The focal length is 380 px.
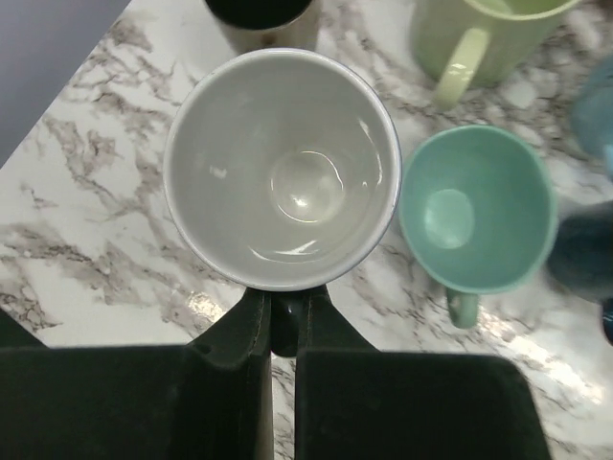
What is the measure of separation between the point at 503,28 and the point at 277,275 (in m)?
0.183

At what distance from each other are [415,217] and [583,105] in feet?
0.423

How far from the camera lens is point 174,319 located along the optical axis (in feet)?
0.899

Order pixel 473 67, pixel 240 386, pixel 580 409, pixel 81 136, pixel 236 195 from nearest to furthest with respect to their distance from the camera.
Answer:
pixel 240 386 < pixel 236 195 < pixel 473 67 < pixel 580 409 < pixel 81 136

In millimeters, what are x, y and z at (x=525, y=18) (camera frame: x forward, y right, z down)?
(187, 109, -109)

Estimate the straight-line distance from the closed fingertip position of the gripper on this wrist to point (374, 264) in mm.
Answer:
130

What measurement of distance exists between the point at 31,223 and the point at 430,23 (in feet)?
1.052

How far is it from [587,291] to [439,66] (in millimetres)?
172

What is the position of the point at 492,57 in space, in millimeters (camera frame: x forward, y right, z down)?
(219, 108, -105)

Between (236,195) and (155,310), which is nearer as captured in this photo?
(236,195)

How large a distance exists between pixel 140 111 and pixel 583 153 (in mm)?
331

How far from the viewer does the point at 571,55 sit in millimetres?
271

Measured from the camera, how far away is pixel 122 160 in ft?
0.942

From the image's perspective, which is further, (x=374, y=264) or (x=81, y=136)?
(x=81, y=136)

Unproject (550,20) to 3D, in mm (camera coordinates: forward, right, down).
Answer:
(191, 124, -110)

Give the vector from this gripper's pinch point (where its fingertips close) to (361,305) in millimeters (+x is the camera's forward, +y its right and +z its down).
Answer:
(117, 44, 31)

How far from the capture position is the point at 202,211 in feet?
0.380

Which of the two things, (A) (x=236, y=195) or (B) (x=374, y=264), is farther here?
(B) (x=374, y=264)

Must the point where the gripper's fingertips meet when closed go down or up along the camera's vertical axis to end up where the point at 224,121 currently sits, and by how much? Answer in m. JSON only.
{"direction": "up", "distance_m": 0.054}

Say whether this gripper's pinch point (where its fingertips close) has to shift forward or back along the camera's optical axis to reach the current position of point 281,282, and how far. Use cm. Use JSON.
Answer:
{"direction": "back", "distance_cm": 4.3}

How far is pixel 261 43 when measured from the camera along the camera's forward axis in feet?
0.670

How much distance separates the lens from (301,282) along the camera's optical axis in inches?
4.14

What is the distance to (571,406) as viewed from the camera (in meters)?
0.250

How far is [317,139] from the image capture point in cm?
13.4

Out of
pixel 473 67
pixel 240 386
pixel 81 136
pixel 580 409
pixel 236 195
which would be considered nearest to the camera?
pixel 240 386

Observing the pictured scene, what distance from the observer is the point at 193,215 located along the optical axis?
0.368ft

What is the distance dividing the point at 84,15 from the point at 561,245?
0.392m
